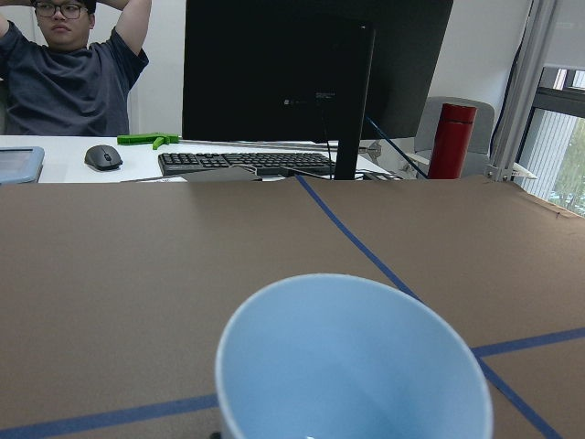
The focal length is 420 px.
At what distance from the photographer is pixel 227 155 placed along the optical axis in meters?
1.043

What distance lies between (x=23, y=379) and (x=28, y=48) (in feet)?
4.646

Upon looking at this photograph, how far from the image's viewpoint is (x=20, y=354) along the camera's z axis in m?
0.269

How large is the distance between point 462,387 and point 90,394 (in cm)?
20.7

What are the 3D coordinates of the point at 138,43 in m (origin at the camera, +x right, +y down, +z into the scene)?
(-0.544, -0.615, 1.485)

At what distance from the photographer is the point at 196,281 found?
367 millimetres

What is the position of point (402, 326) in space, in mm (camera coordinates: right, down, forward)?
(47, 46, 179)

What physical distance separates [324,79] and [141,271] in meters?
0.512

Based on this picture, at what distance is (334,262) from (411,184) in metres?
0.331

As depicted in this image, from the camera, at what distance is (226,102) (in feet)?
2.267

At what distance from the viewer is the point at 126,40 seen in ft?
4.782

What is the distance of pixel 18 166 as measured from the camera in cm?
79.2

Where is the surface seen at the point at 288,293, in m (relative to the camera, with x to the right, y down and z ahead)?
(-0.002, 0.032, 0.181)

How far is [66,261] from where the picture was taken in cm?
37.6

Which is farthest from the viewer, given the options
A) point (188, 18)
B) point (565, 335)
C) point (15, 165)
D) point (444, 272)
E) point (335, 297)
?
point (15, 165)

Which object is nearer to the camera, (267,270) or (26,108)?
(267,270)

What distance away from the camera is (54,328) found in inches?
11.55

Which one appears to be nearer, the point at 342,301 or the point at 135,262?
the point at 342,301

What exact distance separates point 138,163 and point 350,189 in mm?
570

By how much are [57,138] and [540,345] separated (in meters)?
1.167

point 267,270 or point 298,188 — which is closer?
point 267,270

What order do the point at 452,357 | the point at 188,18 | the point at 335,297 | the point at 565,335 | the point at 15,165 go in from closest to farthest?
the point at 452,357 < the point at 335,297 < the point at 565,335 < the point at 188,18 < the point at 15,165

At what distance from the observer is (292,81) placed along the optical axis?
0.726m
